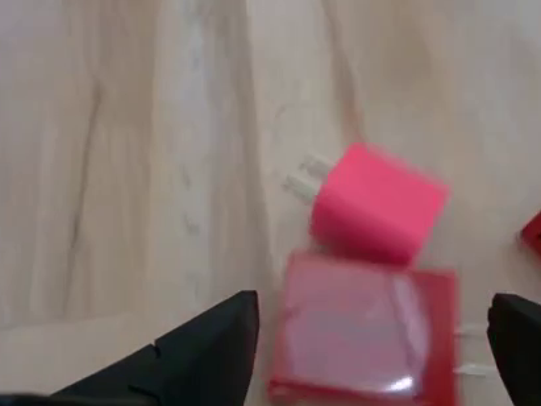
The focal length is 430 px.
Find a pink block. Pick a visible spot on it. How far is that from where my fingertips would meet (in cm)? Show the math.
Where the fingertips would meet: at (370, 308), depth ≈ 10.9 cm
Pink block: at (379, 207), depth ≈ 13.3 cm
Ahead = object depth − fingertip depth = 13.3 − 10.9 = 2.4 cm
Right of the fingertips ≈ 0.5 cm
Down from the fingertips ≈ -2.7 cm
Straight-line distance = √(ahead² + right² + down²) = √(2.4² + 0.5² + (-2.7)²) = 3.6 cm
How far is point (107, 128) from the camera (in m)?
0.169
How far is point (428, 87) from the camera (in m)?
0.200
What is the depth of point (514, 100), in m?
0.202
